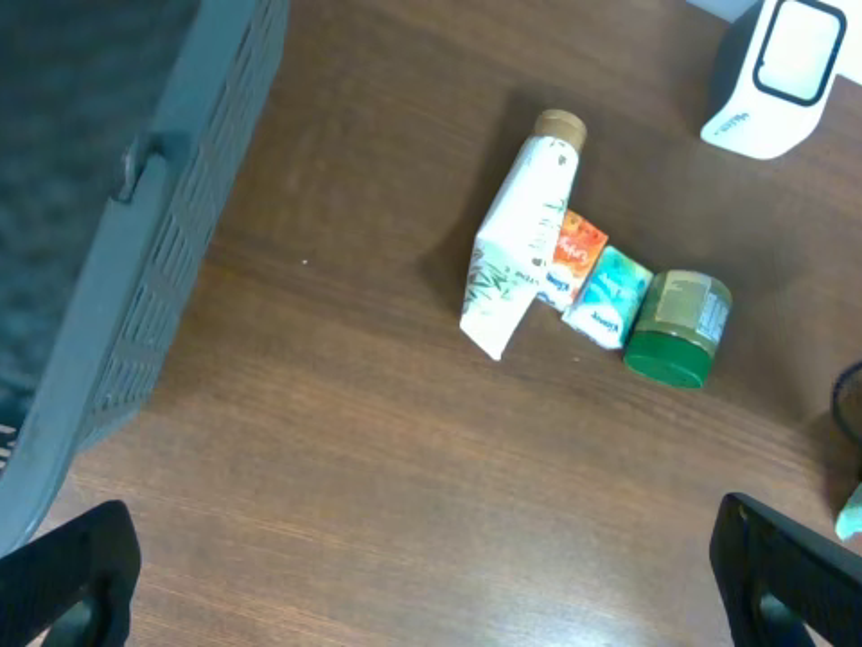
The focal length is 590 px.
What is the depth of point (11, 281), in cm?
39.9
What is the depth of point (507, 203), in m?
0.479
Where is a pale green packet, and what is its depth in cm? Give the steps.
Position in the image: (600, 315)
Edge pixels: (589, 336), (634, 263)
Size in pixels = sqrt((634 - 589)^2 + (336 - 263)^2) = 86 px
Actual size ≈ 7.5 cm
Distance = focal length * actual size / size in pixels = 590 * 7.5 / 86 = 51.5 cm
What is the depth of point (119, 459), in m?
0.424
